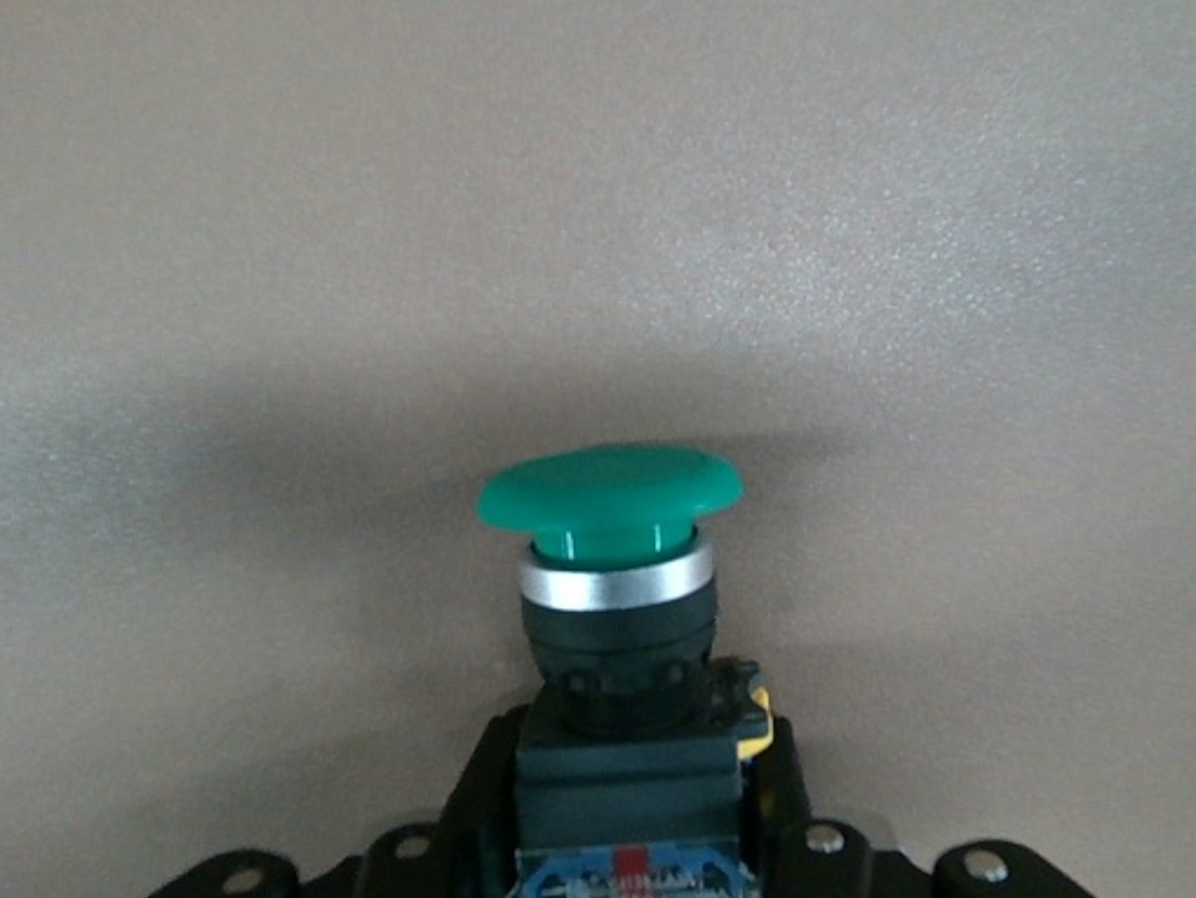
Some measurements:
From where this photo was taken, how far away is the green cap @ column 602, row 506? From where the picture was taken, the green cap @ column 602, row 506 is about 127 mm away.
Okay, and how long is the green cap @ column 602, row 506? The maximum extent of the green cap @ column 602, row 506 is roughly 36 mm.
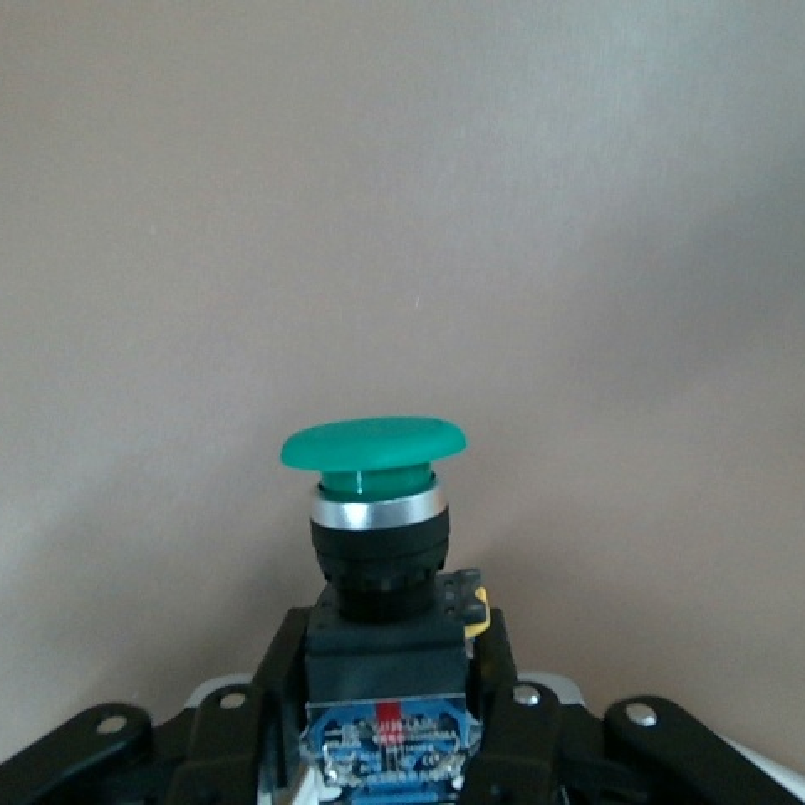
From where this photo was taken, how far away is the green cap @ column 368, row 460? From where the picture was taken, the green cap @ column 368, row 460 is about 132 mm away.
